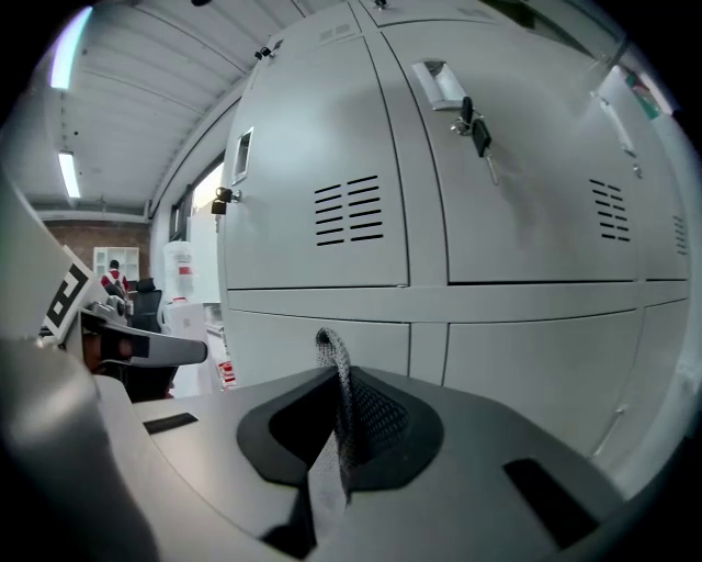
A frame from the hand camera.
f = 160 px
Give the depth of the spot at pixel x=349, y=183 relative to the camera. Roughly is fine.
142 millimeters
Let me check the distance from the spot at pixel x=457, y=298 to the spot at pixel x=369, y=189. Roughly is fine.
118 millimeters
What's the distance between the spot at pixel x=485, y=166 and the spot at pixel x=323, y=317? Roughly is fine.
201 millimeters
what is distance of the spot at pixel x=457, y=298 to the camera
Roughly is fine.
115 millimeters
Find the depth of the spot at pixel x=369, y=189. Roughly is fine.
135 millimeters
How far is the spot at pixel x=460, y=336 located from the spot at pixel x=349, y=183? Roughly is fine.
164 millimeters
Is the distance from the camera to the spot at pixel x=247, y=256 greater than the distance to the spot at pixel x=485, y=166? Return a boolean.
True
